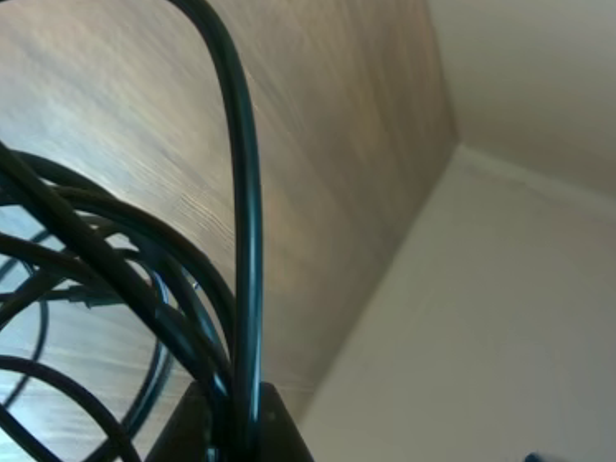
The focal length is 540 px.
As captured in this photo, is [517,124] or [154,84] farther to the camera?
[517,124]

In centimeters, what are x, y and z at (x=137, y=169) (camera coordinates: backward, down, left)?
(-38.0, -4.5, 12.5)

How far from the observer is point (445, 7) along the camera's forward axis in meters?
0.65

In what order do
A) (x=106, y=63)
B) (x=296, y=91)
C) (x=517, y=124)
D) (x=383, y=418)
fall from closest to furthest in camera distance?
(x=106, y=63) → (x=296, y=91) → (x=517, y=124) → (x=383, y=418)

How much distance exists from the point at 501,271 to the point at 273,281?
44.0 cm

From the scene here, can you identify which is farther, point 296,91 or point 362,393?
point 362,393

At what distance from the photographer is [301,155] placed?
0.56 m

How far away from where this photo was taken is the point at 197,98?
40.1 cm

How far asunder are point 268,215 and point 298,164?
0.205ft

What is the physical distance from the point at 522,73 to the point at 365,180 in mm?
234

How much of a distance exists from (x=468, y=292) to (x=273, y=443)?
2.890 feet

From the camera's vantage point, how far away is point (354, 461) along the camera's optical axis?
0.89 meters

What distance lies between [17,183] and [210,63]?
34.1 cm

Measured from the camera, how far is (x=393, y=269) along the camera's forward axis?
96.0 centimetres

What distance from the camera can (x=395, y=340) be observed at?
92.4 cm

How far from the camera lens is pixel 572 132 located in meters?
0.77

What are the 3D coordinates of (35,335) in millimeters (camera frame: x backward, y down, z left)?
(-364, 76, 196)

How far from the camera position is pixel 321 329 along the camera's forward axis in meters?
0.81

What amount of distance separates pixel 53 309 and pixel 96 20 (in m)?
0.20

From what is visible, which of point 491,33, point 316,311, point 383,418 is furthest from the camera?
point 383,418

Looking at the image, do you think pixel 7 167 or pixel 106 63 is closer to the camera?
pixel 7 167

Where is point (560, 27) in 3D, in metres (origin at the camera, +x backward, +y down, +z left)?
(-0.596, -0.215, -0.263)

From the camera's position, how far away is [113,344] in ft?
1.44
